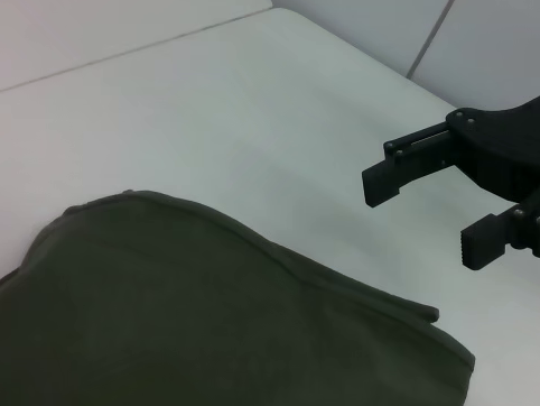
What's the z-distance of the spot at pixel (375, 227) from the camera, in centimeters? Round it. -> The depth is 52 cm.
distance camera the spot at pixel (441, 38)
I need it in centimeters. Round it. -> It's roughly 76 cm from the lens.
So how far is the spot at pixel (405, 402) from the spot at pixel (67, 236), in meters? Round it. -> Just about 0.21 m.
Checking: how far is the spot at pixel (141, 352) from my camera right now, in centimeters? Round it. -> 35 cm from the camera.
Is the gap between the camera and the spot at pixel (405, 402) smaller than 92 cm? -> Yes
